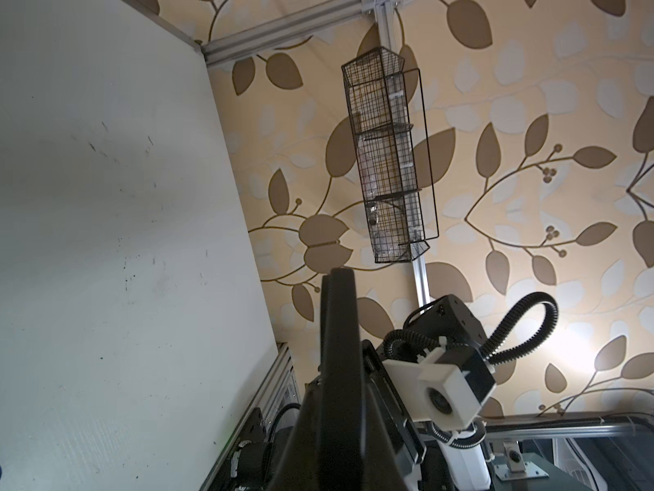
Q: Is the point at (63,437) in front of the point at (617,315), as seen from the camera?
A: yes
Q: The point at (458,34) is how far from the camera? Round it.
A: 57 cm
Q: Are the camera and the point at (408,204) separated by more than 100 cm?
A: no
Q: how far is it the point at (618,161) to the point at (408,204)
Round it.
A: 46 cm
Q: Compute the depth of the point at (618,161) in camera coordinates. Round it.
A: 56 cm
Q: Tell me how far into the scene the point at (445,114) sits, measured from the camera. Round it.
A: 61 cm
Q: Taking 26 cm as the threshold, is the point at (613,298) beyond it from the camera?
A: yes
